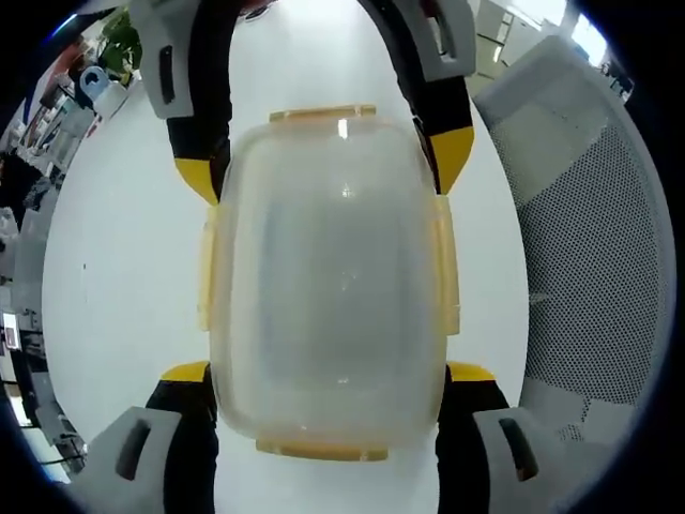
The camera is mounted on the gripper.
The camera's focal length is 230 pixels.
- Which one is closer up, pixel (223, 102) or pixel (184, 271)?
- pixel (223, 102)
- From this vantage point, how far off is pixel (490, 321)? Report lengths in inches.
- roughly 5.7 in
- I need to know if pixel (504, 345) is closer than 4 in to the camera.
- no
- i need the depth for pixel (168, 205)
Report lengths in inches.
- roughly 7.5 in
